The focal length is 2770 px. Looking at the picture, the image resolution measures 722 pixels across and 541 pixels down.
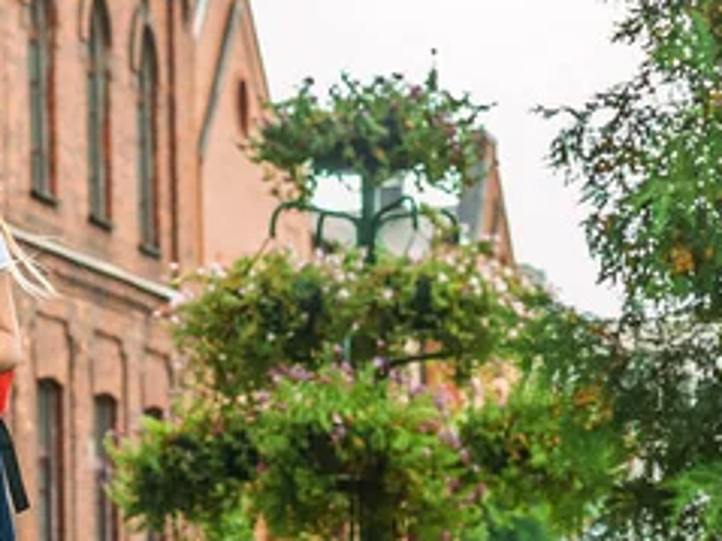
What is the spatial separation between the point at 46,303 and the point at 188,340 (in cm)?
954

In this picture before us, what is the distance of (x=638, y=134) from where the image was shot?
5753 mm

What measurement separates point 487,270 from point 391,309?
1.13 meters

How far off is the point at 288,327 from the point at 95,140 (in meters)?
13.5

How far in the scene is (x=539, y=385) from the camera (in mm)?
5620

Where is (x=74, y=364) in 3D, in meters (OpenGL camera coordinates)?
(-3.32, -1.08, -31.92)

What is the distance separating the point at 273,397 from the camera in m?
20.9

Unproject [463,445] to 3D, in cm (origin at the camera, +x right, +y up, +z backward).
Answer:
(77, -131, -2074)

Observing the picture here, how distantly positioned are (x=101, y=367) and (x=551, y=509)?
27269mm

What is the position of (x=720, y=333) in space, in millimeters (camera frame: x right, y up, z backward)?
(701, -124, -5424)

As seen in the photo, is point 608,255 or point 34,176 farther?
point 34,176

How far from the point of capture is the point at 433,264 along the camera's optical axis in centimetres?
2127

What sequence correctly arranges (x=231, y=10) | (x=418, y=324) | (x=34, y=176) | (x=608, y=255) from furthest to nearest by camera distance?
(x=231, y=10)
(x=34, y=176)
(x=418, y=324)
(x=608, y=255)

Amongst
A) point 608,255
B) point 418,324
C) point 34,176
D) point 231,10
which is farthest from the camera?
point 231,10

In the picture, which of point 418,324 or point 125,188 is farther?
point 125,188

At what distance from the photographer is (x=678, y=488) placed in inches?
205

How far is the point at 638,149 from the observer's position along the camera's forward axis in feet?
18.8

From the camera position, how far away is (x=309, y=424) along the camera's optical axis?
2019cm

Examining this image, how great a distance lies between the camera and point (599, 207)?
572 cm

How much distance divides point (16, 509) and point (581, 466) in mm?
2444

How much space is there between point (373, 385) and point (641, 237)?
15038 millimetres

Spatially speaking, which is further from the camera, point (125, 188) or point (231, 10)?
point (231, 10)

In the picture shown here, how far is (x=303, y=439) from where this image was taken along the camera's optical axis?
66.4 feet
